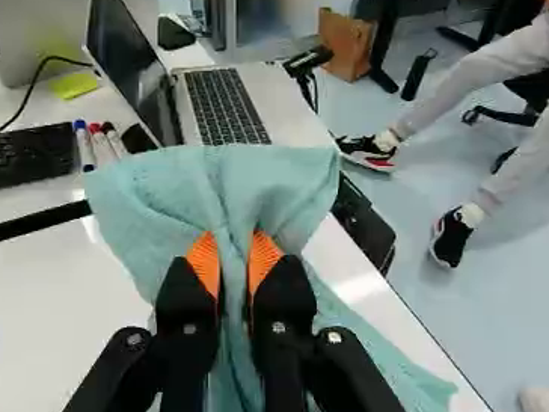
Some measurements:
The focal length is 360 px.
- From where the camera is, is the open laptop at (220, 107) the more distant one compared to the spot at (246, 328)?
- yes
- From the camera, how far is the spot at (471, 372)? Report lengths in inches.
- 45.2 in
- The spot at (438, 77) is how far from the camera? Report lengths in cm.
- 232.3 cm
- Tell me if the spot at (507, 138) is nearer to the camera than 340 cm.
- yes
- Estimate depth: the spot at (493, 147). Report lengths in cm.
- 189.7 cm
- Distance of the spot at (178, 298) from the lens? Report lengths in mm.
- 120 mm
